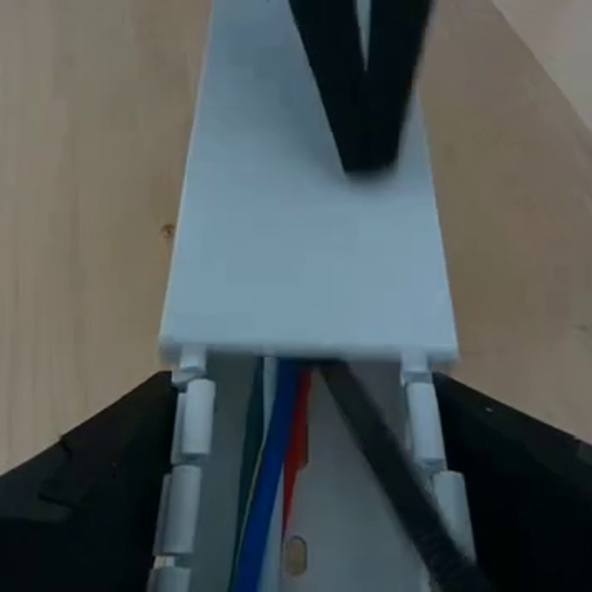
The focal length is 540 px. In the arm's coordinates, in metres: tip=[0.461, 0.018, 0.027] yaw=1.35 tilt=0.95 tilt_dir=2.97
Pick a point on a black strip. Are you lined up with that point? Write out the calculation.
Black strip: pixel (387, 472)
Where the gripper would land if lowered straight down: (306, 395)
Offset right in the picture: about 0.012 m
Offset up in the picture: about -0.019 m
Picture right, in the arm's axes = (cos(yaw), sin(yaw)) = (cos(1.35), sin(1.35)) = (0.219, 0.976)
Picture up, in the arm's axes = (-sin(yaw), cos(yaw)) = (-0.976, 0.219)
Move = offset right * picture right + offset up * picture up = 0.012 * (0.219, 0.976) + (-0.019) * (-0.976, 0.219) = (0.021, 0.008) m
Goal = tip + move = (0.461, 0.018) + (0.021, 0.008) = (0.482, 0.026) m
Distance to move = sqrt(0.021^2 + 0.008^2) = 0.022 m
Lined up (within 0.02 m)? 0.022 >= 0.02, so no
